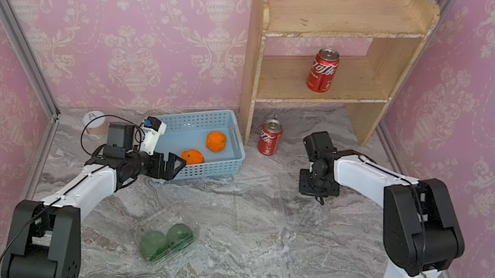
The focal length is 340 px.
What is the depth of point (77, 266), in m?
0.520
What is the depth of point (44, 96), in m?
1.186
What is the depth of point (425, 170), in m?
1.032
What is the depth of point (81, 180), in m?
0.608
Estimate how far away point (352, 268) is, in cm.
87.5
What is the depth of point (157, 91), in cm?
120.3
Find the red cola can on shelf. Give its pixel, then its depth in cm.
(320, 79), 95.0 cm
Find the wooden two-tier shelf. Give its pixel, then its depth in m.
(368, 84), 0.998 m
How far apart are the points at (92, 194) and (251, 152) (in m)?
0.634
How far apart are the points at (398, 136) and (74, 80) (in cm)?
112.7
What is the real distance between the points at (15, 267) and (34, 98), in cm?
80.3
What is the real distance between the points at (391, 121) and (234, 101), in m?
0.561
